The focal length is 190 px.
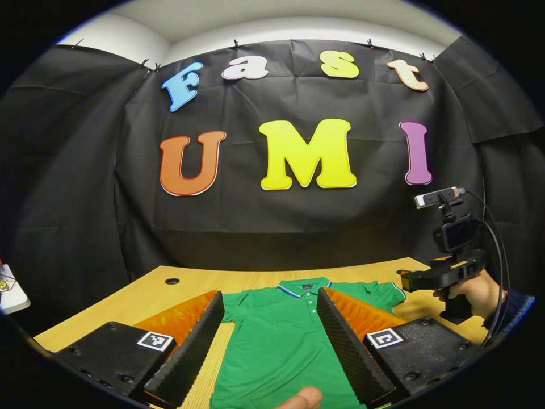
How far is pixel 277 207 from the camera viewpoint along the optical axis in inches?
25.06

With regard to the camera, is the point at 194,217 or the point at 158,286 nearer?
the point at 158,286

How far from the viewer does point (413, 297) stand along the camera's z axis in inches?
12.77

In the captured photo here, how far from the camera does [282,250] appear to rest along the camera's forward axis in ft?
2.143

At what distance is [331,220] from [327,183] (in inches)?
5.95

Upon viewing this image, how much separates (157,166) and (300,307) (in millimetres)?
775

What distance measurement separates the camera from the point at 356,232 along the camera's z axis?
644 millimetres

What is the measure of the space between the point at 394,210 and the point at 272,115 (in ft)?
2.087

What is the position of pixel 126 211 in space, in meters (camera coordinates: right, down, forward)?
(-0.648, 0.031, 0.615)

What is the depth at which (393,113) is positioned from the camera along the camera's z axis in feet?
1.791

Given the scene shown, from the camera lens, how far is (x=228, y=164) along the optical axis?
25.12 inches

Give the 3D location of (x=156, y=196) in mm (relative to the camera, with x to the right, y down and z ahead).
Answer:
(-474, -38, 640)

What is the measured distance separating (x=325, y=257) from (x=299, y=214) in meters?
0.216

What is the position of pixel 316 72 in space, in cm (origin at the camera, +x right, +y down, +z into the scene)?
(19.2, -67.7, 59.5)

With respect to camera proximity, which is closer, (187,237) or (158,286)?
(158,286)

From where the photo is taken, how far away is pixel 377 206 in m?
0.604

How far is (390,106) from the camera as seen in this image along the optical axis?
0.546m

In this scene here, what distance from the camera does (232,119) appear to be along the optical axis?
2.083ft

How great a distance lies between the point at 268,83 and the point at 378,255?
945 millimetres

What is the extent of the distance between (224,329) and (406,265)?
0.682m
